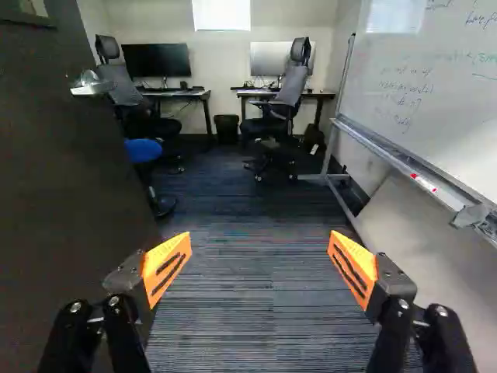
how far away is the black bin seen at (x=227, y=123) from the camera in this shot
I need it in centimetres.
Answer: 282 centimetres.
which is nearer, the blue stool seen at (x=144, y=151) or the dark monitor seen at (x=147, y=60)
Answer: The blue stool.
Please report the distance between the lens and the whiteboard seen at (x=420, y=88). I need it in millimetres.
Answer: 774 millimetres.
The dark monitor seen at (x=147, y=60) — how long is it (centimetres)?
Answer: 80 centimetres.
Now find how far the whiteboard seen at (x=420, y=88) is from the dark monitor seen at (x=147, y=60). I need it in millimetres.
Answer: 2930 millimetres.
